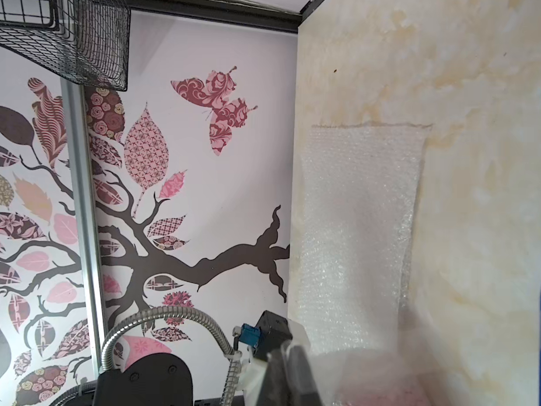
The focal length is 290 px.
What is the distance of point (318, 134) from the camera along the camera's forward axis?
1.699 ft

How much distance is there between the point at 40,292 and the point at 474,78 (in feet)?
2.718

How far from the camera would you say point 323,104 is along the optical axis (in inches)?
20.02

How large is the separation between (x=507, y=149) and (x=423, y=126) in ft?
0.286

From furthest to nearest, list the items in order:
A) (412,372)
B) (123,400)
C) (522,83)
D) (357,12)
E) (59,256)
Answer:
(59,256) → (357,12) → (412,372) → (123,400) → (522,83)

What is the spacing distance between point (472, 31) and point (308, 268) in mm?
437

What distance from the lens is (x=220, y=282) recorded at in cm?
75.6

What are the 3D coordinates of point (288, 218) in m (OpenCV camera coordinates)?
(0.048, 0.038, 0.767)

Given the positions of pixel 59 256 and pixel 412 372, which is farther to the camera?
pixel 59 256

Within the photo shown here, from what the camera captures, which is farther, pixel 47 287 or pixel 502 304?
pixel 47 287

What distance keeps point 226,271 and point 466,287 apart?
59.6 cm

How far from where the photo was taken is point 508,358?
0.201 m

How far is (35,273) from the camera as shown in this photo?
2.140ft

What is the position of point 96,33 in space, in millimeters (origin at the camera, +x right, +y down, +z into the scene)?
(-321, -295, 569)

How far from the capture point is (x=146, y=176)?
0.668 metres

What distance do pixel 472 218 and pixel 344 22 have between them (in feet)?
1.105

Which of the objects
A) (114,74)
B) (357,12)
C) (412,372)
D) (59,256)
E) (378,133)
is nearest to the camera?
(412,372)

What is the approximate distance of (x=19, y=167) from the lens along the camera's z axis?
60.9 centimetres

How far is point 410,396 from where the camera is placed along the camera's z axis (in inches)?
10.71

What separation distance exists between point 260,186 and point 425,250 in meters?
0.493

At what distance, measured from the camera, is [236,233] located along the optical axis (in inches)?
29.20

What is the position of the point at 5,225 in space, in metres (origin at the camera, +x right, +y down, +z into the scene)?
(-0.525, 0.042, 0.623)

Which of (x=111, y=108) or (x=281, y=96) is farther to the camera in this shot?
(x=281, y=96)
